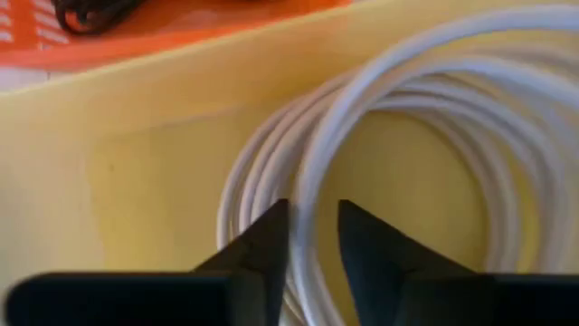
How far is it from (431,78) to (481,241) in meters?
0.082

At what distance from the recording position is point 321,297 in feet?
0.369

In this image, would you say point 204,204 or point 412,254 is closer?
point 412,254

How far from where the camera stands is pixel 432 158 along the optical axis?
138 mm

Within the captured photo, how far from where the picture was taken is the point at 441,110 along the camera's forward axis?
12.2 centimetres

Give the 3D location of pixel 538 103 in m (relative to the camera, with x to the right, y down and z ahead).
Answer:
(0.098, -0.022, 0.114)

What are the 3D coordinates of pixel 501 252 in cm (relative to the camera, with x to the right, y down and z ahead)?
(9.5, 4.0, 13.0)

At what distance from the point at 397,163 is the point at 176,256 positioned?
126mm

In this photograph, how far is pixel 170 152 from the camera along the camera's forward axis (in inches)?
6.17

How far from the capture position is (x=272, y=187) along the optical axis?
12.1 cm

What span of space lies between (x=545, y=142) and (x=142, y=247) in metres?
0.198

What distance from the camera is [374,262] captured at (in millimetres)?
72

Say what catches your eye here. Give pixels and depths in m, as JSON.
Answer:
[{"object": "yellow basket", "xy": [136, 163], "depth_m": 0.159}]

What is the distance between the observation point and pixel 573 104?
0.105 meters

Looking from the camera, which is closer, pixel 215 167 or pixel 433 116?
pixel 433 116

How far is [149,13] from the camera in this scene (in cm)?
15.4

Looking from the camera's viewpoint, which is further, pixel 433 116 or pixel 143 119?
pixel 143 119

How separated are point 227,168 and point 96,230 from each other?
85mm
